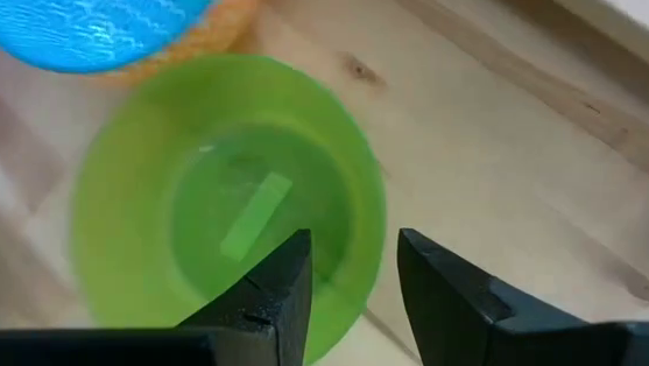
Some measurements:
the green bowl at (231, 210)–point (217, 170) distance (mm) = 21
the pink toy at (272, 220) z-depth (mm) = Pink toy not visible.
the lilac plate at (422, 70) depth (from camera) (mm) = No lilac plate visible.
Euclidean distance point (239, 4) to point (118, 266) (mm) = 127
